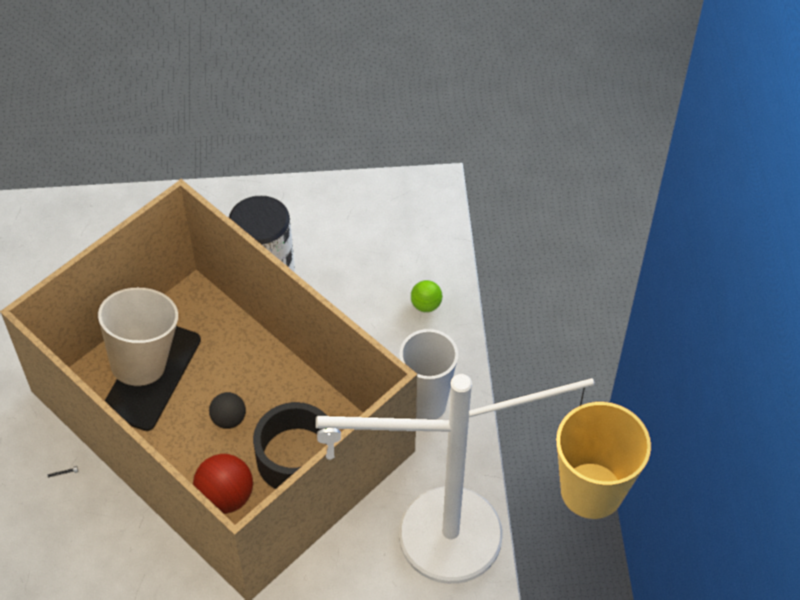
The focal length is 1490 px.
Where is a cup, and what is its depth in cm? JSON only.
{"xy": [600, 456], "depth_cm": 149.9}
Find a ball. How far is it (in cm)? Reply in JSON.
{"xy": [426, 296], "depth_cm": 179.1}
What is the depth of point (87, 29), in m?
3.155
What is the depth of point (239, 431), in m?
1.723
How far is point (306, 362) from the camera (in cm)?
177.2
